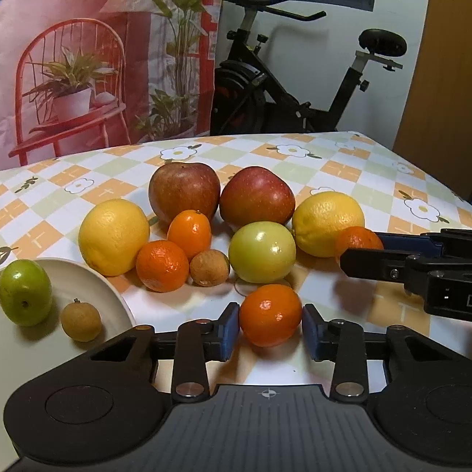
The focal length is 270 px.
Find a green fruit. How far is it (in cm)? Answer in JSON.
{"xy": [261, 249], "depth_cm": 18.0}
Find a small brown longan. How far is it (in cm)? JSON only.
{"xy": [209, 266], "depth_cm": 18.3}
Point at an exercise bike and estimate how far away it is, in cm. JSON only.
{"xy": [241, 110], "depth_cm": 123.6}
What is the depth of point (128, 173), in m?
0.317
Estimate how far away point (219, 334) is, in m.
0.105
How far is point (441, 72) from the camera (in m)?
0.547
